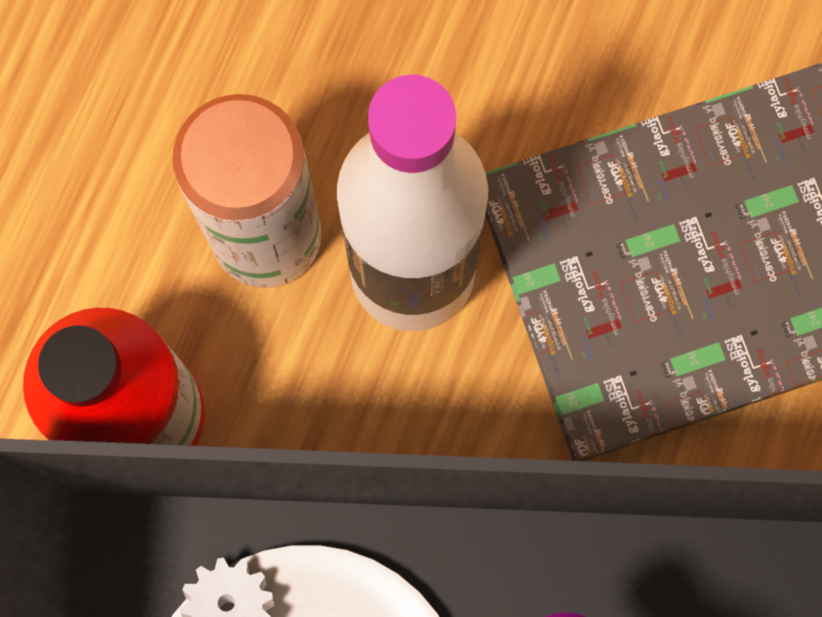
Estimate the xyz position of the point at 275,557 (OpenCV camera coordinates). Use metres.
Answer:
(-0.061, 0.113, 0.728)

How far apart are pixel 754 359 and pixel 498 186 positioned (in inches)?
5.68

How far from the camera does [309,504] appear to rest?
747mm

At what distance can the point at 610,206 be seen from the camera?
760 millimetres

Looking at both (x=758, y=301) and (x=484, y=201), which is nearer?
(x=484, y=201)

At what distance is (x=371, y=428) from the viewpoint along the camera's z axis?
757 mm

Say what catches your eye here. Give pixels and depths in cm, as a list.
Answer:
- bottle (111, 383): 62.0 cm
- gear (226, 590): 70.8 cm

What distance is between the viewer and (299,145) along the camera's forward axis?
64.9 cm

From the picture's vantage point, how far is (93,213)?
779mm

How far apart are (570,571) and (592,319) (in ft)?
0.384

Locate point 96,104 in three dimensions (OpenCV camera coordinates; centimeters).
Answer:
(-15.4, -10.0, 79.0)

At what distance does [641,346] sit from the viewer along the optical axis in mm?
747

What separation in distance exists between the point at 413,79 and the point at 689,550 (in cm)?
30.0

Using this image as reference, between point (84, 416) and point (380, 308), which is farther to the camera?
point (380, 308)

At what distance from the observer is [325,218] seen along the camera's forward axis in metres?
0.778

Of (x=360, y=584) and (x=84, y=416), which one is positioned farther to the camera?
(x=360, y=584)

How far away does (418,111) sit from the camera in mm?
547

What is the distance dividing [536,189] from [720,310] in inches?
4.06
